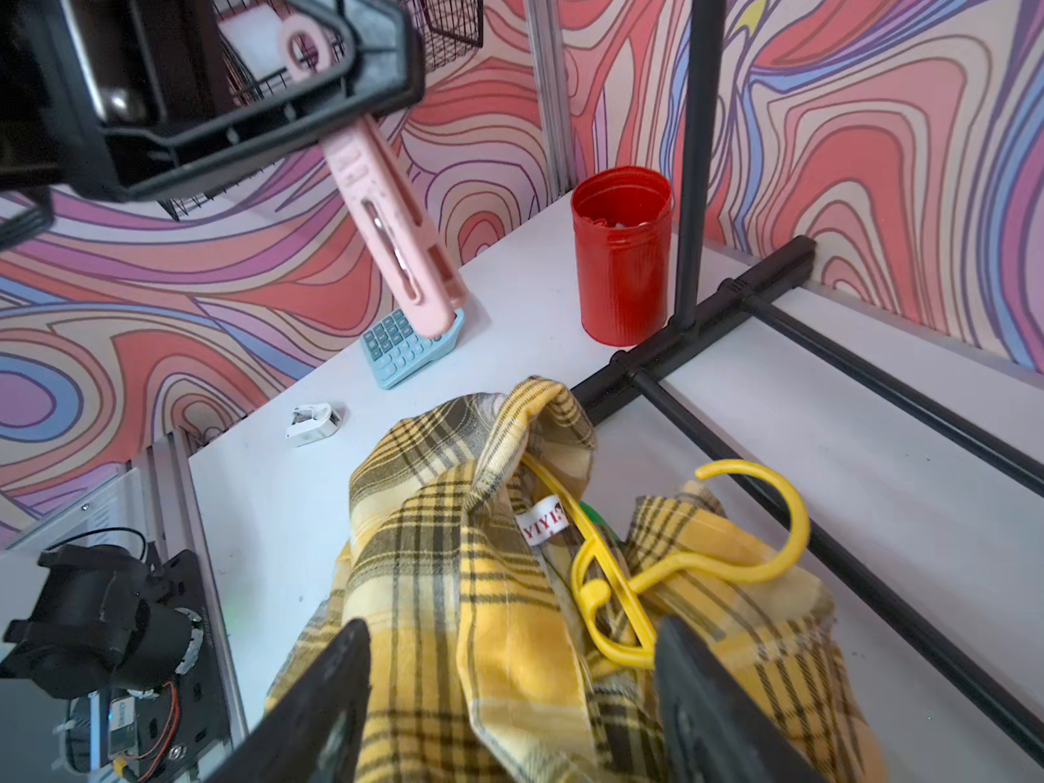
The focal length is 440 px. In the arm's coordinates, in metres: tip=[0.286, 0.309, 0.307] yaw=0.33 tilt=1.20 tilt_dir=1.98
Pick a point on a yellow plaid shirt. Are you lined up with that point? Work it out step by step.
Yellow plaid shirt: at (496, 697)
Where the gripper would land if it went straight down: (566, 716)
Gap right in the image ≈ -0.025 m
Gap up in the image ≈ 0.004 m
Image right, in the arm's axes = (cos(yaw), sin(yaw)) = (cos(0.33), sin(0.33)) = (0.946, 0.324)
Image up, in the arm's axes = (-sin(yaw), cos(yaw)) = (-0.324, 0.946)
Move = gap right × image right + gap up × image up = -0.025 × (0.946, 0.324) + 0.004 × (-0.324, 0.946) = (-0.025, -0.004) m
Target = tip + move = (0.286, 0.309) + (-0.025, -0.004) = (0.261, 0.305) m
Distance to move = √((-0.025)² + (-0.004)²) = 0.025 m
Lined up (within 0.02 m)? 0.025 ≥ 0.02, so no
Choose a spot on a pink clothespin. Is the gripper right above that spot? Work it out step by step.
Pink clothespin: at (401, 235)
Where the gripper would land if it went straight down: (566, 716)
Gap right in the image ≈ -0.026 m
Gap up in the image ≈ 0.084 m
Image right, in the arm's axes = (cos(yaw), sin(yaw)) = (cos(0.33), sin(0.33)) = (0.946, 0.324)
Image up, in the arm's axes = (-sin(yaw), cos(yaw)) = (-0.324, 0.946)
Move = gap right × image right + gap up × image up = -0.026 × (0.946, 0.324) + 0.084 × (-0.324, 0.946) = (-0.052, 0.071) m
Target = tip + move = (0.286, 0.309) + (-0.052, 0.071) = (0.234, 0.380) m
Distance to move = √((-0.052)² + 0.071²) = 0.088 m
Lined up (within 0.02 m)? 0.088 ≥ 0.02, so no
